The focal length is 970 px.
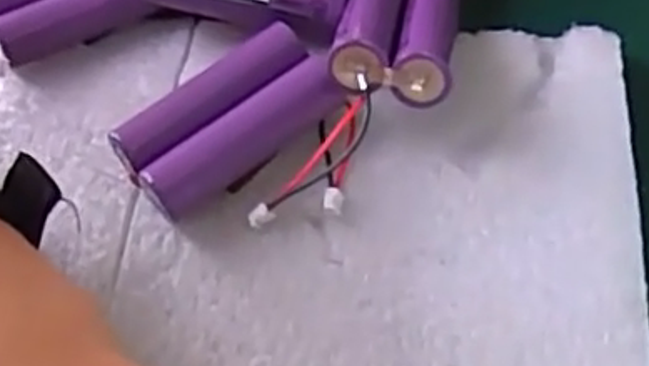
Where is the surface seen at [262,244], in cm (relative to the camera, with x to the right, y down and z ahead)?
(-1.8, 1.8, 28.6)

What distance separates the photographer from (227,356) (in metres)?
0.267

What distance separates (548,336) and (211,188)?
0.104 meters

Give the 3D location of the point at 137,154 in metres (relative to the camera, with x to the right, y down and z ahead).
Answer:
(-0.056, -0.008, 0.286)

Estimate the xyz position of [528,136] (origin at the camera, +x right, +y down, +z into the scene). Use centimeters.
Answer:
(6.1, -1.4, 30.0)

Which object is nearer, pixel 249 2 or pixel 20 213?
pixel 20 213

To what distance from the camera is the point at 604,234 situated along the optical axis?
0.921 feet

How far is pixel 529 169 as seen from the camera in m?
0.294

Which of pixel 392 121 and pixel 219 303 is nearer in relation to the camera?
pixel 219 303

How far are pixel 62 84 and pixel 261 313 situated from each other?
0.358ft

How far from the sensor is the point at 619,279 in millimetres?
274

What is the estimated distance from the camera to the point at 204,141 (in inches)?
11.42

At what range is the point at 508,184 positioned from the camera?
0.957 ft

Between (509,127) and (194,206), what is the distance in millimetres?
99

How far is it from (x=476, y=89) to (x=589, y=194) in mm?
49

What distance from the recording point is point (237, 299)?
0.908 ft

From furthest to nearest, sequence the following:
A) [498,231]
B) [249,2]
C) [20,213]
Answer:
[249,2] > [498,231] > [20,213]

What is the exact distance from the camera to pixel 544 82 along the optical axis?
31.3 cm

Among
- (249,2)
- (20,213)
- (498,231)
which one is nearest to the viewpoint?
(20,213)

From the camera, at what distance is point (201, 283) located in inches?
10.96

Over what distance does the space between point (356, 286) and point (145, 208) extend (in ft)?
0.222

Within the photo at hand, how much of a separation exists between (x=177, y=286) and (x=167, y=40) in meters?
0.095

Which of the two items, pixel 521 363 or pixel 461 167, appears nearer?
pixel 521 363
